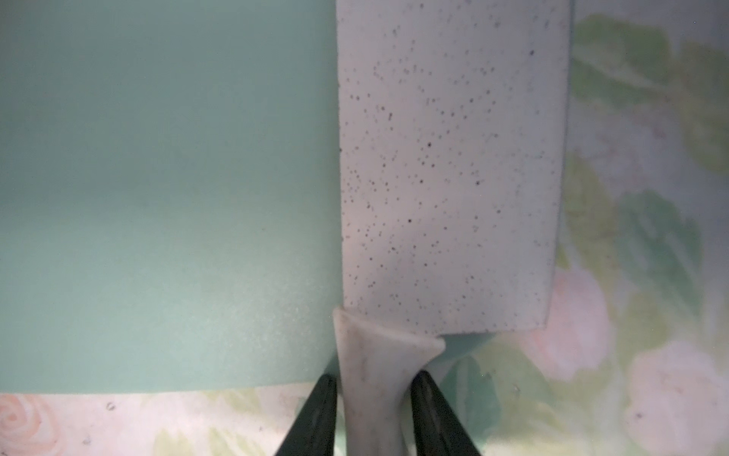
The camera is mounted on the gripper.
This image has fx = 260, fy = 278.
**Question:** Please identify which of the cutting board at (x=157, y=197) and the knife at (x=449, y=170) is closest to the gripper fingertips.
**Answer:** If you compare the cutting board and the knife, the one nearest the gripper jaws is the knife.

